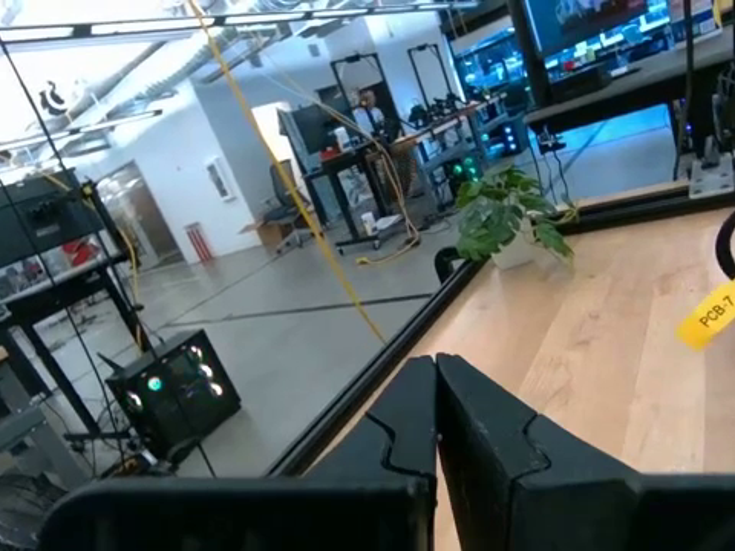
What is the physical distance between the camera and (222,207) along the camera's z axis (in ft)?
17.70

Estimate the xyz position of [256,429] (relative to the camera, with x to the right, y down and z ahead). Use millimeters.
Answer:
(-506, 704, 2270)

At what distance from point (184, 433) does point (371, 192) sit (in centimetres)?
284.3

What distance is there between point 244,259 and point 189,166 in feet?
3.69

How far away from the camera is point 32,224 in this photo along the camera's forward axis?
2275 millimetres

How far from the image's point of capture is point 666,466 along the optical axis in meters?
0.30

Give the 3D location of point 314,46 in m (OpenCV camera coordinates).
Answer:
(-0.550, -2.396, 5.215)

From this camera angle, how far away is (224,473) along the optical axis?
2.02 metres

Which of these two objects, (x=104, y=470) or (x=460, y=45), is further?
(x=460, y=45)

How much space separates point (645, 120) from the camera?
3723mm

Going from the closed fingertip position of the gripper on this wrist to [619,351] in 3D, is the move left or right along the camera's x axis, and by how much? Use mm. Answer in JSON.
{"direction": "right", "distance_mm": 208}

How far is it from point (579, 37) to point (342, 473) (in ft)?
4.49

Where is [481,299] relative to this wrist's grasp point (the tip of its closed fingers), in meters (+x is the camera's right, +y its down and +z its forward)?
(0.135, 0.011, 0.534)

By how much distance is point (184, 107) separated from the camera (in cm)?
515.4

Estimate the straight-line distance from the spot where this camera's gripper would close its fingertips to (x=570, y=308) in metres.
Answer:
0.47

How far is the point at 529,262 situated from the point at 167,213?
5.22 m

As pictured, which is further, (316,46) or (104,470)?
(316,46)

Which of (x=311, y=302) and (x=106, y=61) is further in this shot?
(x=106, y=61)

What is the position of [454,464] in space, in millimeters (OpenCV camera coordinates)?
(15, 33, 85)

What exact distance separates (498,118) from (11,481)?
4.41 metres

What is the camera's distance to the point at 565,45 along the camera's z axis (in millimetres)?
1154

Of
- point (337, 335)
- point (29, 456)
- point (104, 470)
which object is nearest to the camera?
point (29, 456)

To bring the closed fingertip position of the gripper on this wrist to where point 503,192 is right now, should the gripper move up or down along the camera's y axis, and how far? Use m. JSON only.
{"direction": "up", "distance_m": 0.136}

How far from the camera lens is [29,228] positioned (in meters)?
2.27

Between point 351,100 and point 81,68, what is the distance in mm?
2578

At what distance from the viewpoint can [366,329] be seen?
2.85 m

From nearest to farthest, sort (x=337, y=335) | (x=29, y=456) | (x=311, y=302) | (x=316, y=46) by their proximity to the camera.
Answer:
(x=29, y=456)
(x=337, y=335)
(x=311, y=302)
(x=316, y=46)
